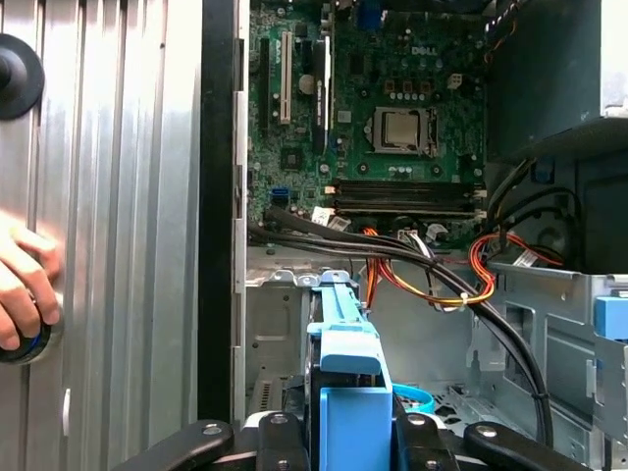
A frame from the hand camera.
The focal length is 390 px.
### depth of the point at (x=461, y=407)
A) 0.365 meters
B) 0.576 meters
A

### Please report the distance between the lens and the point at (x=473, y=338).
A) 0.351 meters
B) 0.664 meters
A

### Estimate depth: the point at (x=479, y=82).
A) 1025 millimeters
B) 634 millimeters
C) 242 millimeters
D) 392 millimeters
D

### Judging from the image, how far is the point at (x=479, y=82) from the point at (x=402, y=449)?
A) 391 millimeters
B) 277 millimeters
A

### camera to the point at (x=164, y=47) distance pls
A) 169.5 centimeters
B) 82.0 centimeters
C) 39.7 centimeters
C

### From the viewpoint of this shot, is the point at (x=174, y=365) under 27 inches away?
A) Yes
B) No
A

